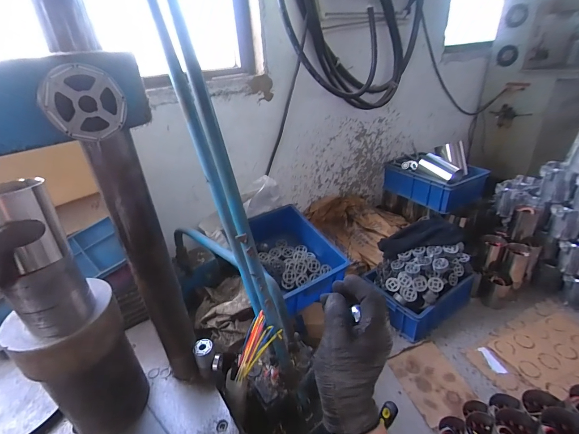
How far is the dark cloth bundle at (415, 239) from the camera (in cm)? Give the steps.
Edge pixels: (378, 247), (460, 227)
Physical size ~ 32.9 cm
Apparent size = sqrt((460 - 378)**2 + (247 - 227)**2) = 84 px
Focal length ~ 310 px
Depth = focal length * physical size / apparent size = 310 * 32.9 / 84 = 121.4 cm
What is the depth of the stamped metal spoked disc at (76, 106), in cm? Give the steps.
Edge pixels: (36, 101), (126, 101)
Physical size ~ 9.6 cm
Apparent size = 126 - 36 = 90 px
Depth = focal length * physical size / apparent size = 310 * 9.6 / 90 = 33.1 cm
